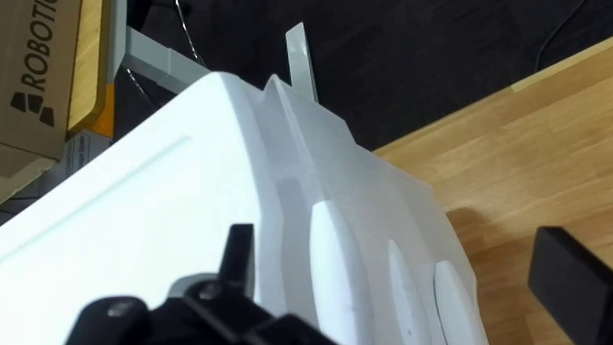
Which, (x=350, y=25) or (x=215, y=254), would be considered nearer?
(x=215, y=254)

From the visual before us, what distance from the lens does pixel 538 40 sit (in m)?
1.288

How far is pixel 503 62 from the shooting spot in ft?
4.390

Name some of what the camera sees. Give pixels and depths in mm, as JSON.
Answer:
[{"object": "white plastic cabinet", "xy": [120, 228], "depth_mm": 319}]

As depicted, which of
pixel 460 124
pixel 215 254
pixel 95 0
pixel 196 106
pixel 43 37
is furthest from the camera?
pixel 95 0

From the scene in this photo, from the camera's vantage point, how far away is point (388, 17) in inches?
63.86

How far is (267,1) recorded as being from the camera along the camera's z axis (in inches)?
80.50

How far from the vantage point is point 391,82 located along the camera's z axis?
1.550 m

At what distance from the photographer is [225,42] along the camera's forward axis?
215.1cm

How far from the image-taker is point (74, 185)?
359 millimetres

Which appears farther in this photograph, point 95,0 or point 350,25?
point 350,25

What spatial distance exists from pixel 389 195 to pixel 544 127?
0.221 m

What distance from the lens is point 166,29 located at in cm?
238.2

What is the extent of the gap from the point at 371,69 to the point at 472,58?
32.8 cm

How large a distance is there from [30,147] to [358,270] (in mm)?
848

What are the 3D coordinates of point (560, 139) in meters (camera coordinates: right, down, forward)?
(0.226, -0.029, 0.459)

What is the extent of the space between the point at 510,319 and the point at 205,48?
2.000 m

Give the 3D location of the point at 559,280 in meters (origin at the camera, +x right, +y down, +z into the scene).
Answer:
(0.071, 0.030, 0.144)
